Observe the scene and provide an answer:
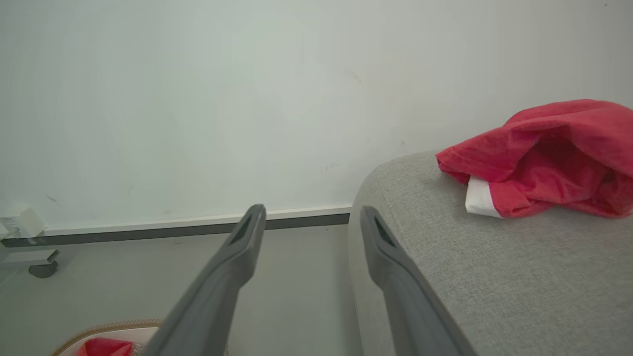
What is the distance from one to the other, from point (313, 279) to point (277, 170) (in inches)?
11.82

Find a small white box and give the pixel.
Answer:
(20, 223)

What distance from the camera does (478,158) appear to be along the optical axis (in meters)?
0.231

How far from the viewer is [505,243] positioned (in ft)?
0.672

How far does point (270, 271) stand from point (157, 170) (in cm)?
41.3

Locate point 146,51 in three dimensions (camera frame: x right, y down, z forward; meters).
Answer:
(-0.354, -0.308, 0.490)

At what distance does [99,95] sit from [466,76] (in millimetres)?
836

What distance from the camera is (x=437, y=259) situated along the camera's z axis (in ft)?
0.723

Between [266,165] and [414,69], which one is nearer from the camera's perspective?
[414,69]

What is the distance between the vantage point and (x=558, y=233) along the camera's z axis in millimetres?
197

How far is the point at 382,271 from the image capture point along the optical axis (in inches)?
3.21

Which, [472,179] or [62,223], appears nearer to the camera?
[472,179]

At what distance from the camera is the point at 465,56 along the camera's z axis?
0.497 metres

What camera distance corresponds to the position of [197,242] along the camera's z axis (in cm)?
76.2

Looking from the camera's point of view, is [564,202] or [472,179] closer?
[564,202]

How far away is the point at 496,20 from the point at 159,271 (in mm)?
1011

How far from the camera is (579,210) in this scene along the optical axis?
8.08 inches

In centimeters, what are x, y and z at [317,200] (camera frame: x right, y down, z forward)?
(0.8, 1.0, 71.4)
